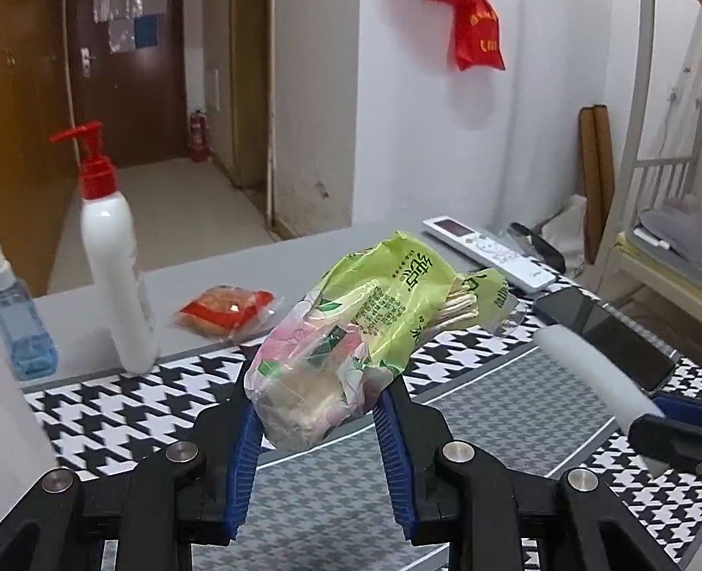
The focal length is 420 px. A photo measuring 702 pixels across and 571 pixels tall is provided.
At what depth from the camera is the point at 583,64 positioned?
1.707 metres

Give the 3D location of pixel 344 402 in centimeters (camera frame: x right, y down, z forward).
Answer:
(-0.1, 2.9, 10.2)

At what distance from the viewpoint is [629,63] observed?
5.561 feet

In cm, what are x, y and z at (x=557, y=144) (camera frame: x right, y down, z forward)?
(106.6, -69.3, 188.1)

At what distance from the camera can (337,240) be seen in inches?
21.13

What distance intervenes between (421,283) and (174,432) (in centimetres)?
23.1

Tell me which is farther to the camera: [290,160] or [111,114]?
[111,114]

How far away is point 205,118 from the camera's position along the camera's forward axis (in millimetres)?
3298

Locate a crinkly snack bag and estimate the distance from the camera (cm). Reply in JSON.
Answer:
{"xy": [357, 327], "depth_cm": 11.2}

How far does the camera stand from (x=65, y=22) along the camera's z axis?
7.728ft

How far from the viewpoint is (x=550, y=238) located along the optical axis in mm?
1833

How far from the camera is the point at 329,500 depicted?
0.783 ft

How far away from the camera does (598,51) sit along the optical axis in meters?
1.727

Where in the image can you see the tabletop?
(206, 276)

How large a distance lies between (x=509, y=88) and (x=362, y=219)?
2.815 feet

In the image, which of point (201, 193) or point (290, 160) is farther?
point (201, 193)

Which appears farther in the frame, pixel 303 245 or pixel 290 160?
pixel 290 160

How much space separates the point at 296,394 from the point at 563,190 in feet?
7.758

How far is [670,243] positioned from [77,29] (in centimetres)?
409.1
